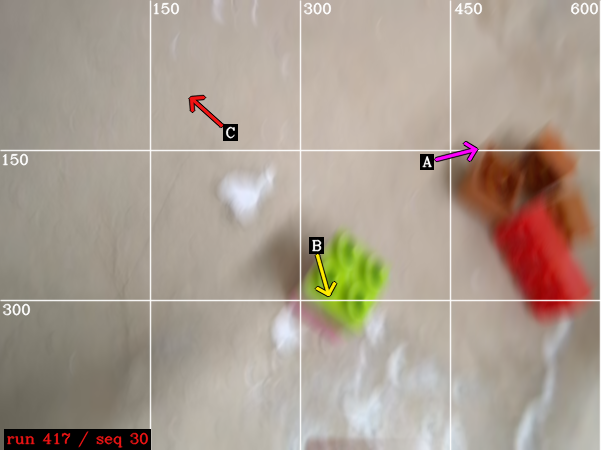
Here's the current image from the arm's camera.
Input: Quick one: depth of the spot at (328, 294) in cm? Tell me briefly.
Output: Close to 19.1 cm.
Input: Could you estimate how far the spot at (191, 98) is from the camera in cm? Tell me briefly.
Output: The depth is 25.4 cm.
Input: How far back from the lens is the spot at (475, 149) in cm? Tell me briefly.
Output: It's about 28.8 cm away.
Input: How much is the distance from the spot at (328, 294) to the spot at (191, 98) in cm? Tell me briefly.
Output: Close to 13.3 cm.
